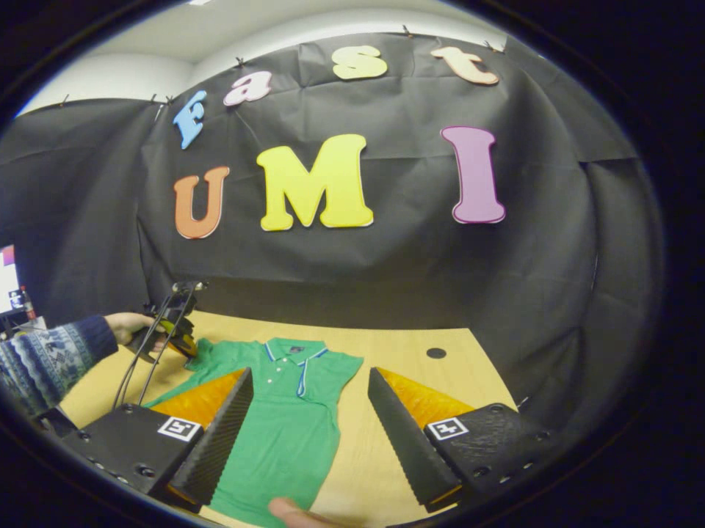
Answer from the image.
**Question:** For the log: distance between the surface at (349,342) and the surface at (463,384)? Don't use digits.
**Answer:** three hundred fifty-three millimetres

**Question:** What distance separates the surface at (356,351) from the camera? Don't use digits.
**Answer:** five hundred ninety-nine millimetres

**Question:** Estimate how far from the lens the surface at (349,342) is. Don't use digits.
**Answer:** six hundred fifty-two millimetres

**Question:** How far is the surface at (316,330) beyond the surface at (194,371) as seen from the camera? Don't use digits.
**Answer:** two hundred ninety-six millimetres

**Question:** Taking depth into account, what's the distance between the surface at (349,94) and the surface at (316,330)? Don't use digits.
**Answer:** nine hundred three millimetres

